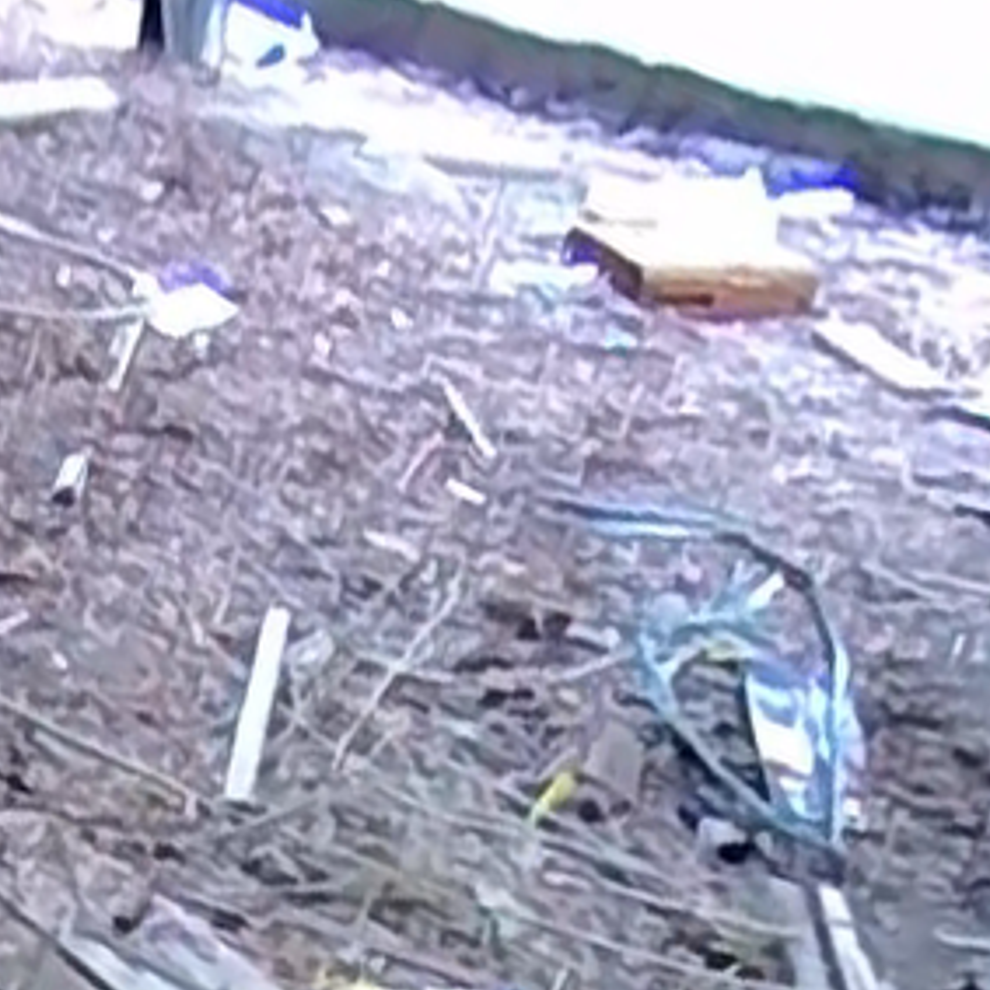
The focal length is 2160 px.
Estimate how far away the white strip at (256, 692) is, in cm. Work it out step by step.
Edges: (279, 606), (235, 802)
Physical size ≈ 10.9 cm
Size in pixels = sqrt((279 - 235)^2 + (802 - 606)^2) = 201 px
Distance = focal length * physical size / size in pixels = 2160 * 10.9 / 201 = 117.1 cm
